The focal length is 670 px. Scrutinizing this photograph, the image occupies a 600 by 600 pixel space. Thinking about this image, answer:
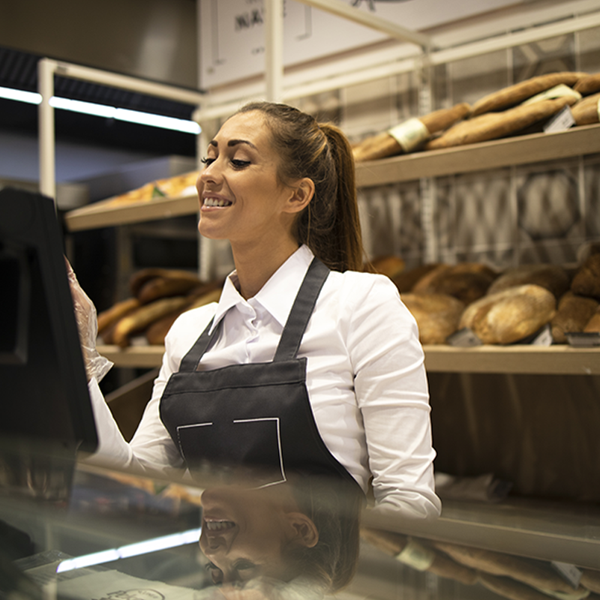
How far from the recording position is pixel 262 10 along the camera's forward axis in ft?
8.93

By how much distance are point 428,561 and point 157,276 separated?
2.31 metres

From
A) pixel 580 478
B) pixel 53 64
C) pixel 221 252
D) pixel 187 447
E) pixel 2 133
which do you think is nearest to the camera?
pixel 187 447

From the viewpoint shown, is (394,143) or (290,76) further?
(290,76)

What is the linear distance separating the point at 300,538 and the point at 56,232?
0.25 m

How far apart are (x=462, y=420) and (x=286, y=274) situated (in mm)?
1224

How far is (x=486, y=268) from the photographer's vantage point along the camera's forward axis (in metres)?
1.96

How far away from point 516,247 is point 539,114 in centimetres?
59

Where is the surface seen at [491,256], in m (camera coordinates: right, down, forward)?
(0.60, -0.14, 2.11)

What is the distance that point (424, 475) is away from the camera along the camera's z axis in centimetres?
93

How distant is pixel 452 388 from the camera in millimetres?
2131

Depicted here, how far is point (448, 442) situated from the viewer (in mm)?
2137

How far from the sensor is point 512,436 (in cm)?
200

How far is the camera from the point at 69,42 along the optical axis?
110 inches

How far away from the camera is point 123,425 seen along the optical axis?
148 centimetres

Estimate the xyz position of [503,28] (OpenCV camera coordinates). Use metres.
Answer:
(0.63, -0.84, 2.07)

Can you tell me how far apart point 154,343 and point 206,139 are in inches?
42.9

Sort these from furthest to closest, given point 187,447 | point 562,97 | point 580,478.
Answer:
point 580,478, point 562,97, point 187,447

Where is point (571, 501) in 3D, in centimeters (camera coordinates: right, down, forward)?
(76, 56, 187)

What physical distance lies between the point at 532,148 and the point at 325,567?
1314 millimetres

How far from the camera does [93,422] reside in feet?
1.40

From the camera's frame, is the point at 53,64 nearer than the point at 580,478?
No

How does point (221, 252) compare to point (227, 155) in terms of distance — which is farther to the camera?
point (221, 252)
